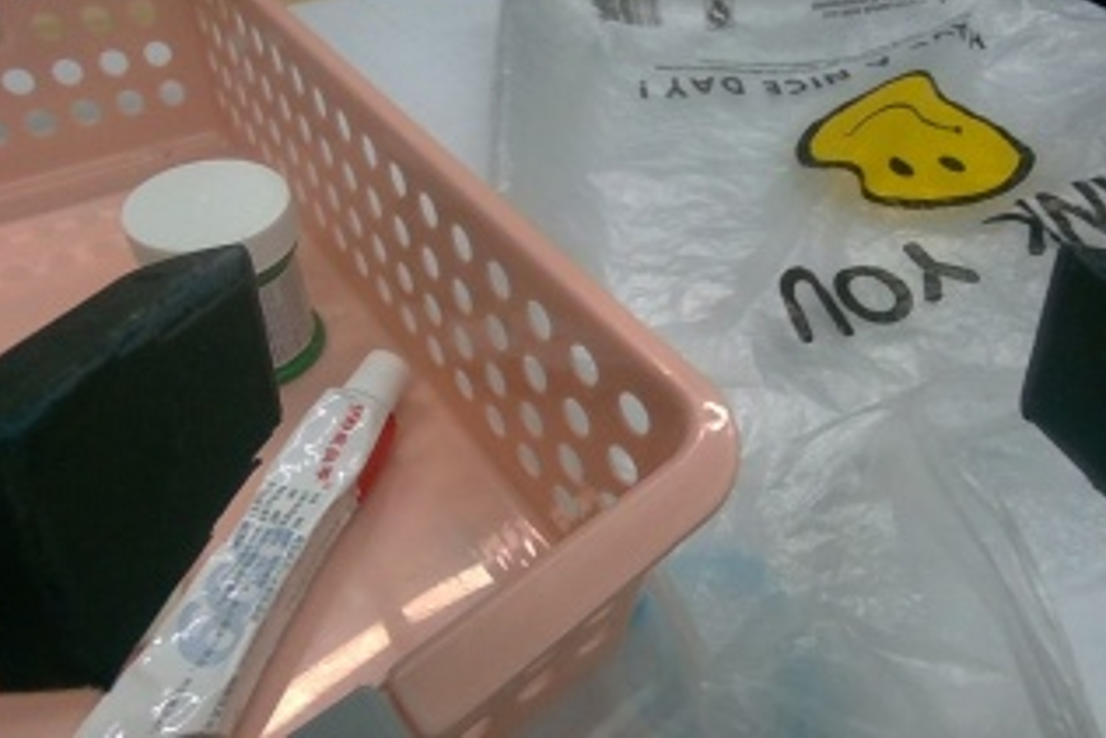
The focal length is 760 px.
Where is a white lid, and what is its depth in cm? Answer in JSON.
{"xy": [211, 204], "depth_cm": 19.4}
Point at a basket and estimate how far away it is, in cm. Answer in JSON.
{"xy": [152, 68], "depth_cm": 28.2}
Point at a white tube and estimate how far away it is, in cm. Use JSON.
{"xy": [183, 690], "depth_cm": 14.9}
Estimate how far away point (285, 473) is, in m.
0.18
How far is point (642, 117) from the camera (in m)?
0.34
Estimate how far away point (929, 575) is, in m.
0.20
